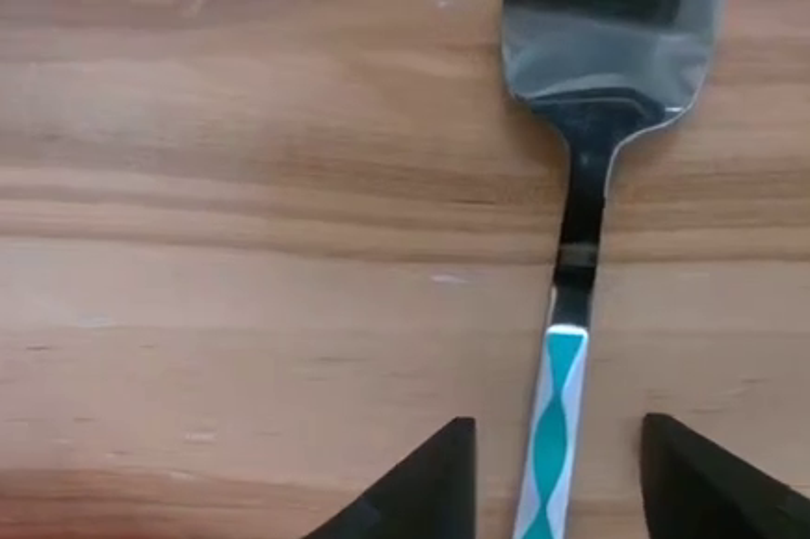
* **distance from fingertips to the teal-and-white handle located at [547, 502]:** 15 mm.
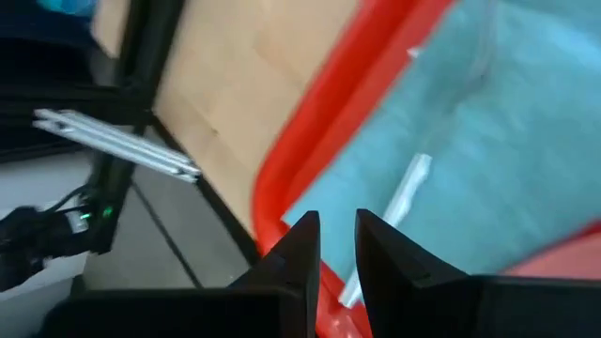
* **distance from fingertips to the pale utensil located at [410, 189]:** 88 mm.
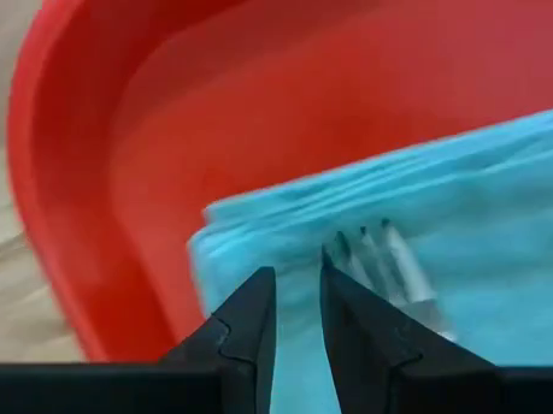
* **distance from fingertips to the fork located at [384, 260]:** 25 mm.
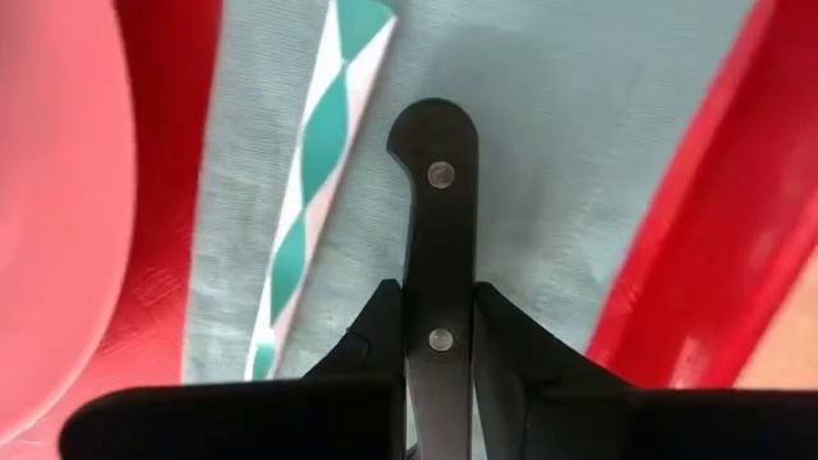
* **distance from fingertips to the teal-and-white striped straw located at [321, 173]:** 49 mm.
